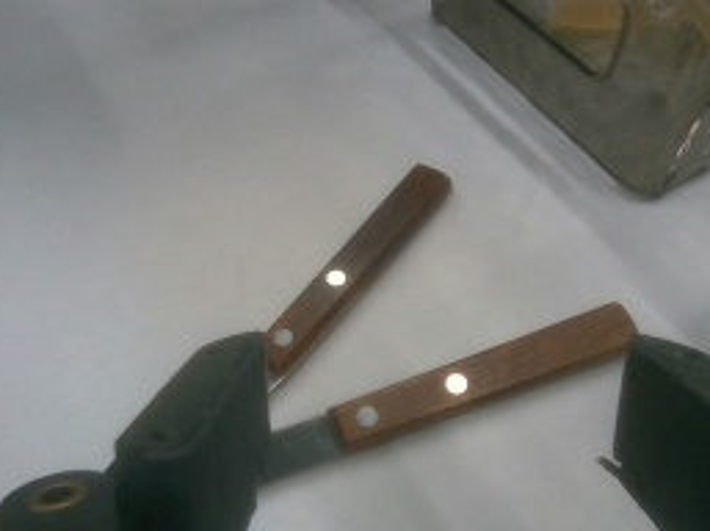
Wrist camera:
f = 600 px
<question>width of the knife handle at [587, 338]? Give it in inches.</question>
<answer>0.5 in</answer>
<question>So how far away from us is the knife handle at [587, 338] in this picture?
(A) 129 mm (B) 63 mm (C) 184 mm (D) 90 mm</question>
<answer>C</answer>
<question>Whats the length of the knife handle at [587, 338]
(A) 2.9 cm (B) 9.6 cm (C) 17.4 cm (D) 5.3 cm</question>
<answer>B</answer>
